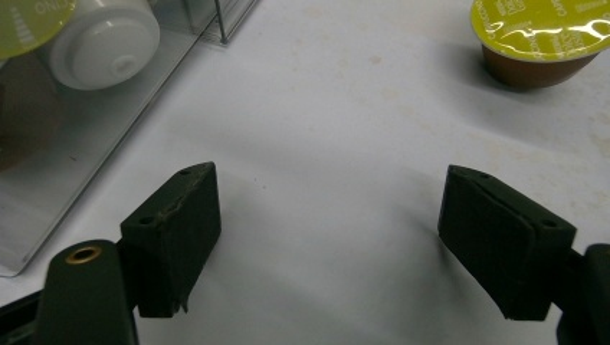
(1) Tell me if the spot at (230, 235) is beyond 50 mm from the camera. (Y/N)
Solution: Y
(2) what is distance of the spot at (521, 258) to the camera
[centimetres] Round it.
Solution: ~6 cm
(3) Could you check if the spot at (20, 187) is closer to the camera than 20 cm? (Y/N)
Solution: Y
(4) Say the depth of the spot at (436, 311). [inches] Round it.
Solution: ~4 in
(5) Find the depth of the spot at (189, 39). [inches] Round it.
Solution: ~6 in
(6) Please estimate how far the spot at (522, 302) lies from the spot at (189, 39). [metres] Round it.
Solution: ~0.15 m
